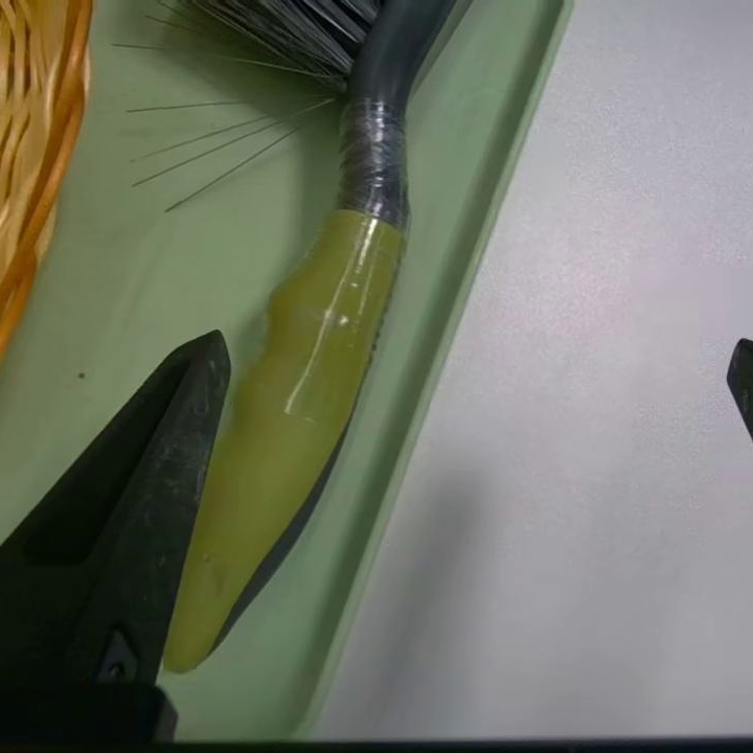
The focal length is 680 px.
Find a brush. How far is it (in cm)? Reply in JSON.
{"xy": [354, 43], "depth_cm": 16.5}
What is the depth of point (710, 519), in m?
0.20
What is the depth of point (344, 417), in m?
0.16
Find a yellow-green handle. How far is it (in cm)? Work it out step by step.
Location: (298, 390)
Opposite edges: (191, 668), (365, 214)
Span in pixels = √((365 − 191)² + (668 − 214)²) = 486 px
Physical span ≈ 11.2 cm
Depth = focal length × physical span / span in pixels = 680 × 11.2 / 486 = 15.7 cm
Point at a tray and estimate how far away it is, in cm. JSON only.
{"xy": [159, 275], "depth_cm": 18.0}
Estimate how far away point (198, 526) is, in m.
0.15
